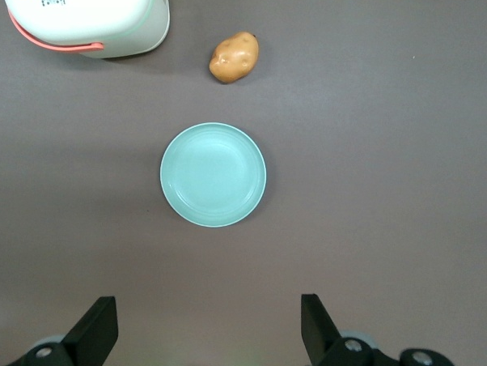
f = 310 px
A crop window starts centred on the image; to bring it closer to the rice cooker, should it slide right or left? Answer in JSON.
Answer: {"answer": "left"}
If this photo were cut into a left photo and a right photo, which one, left or right, would the rice cooker mostly fit into? Answer in JSON.
Answer: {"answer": "left"}
